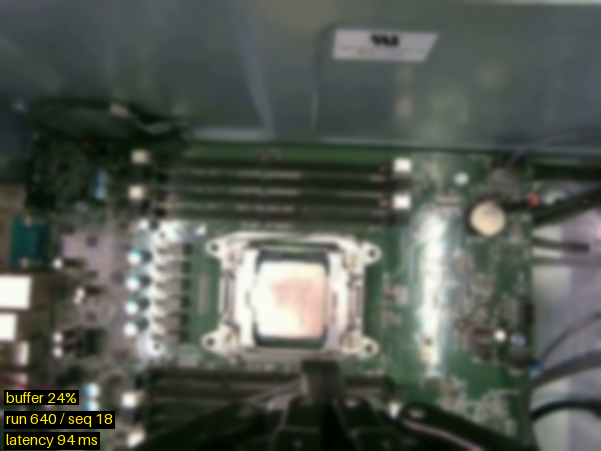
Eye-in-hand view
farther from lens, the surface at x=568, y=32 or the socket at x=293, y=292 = socket at x=293, y=292
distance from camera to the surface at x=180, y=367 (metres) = 0.22
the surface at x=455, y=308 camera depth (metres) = 0.22
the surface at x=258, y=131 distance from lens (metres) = 0.21
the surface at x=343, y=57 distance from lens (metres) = 0.12
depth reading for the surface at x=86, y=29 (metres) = 0.12
